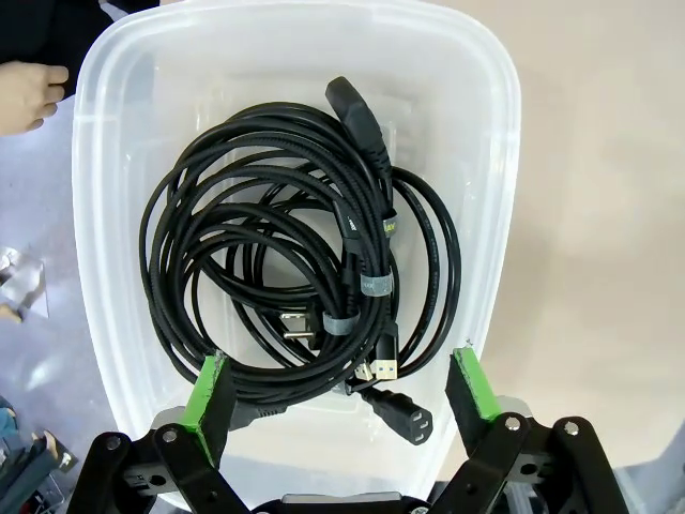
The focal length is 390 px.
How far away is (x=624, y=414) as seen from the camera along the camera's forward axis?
0.319 metres

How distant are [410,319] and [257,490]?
0.959ft

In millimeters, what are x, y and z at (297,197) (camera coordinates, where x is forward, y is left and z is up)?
(248, 29, 42)

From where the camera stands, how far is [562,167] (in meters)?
0.248

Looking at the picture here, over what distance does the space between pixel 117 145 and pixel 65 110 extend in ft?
4.696

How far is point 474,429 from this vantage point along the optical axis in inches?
4.13

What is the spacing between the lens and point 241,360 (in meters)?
0.314

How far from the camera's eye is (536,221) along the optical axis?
0.263m

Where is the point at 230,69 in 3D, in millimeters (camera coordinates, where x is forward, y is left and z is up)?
(224, 72, 126)

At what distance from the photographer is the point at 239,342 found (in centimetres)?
30.8

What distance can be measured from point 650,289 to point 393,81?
0.286 metres

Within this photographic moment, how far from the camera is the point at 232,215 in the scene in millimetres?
216

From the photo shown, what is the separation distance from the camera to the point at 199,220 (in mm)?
214

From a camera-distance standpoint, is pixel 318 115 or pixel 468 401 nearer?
pixel 468 401

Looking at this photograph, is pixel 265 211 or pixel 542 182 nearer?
pixel 265 211

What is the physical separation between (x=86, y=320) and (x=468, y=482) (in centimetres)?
181.8

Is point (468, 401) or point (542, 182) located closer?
point (468, 401)

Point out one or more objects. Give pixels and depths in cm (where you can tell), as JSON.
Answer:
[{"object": "chunky black plug", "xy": [402, 412], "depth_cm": 20.3}, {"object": "clear plastic bin", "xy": [470, 139]}, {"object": "cables", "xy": [289, 257]}]
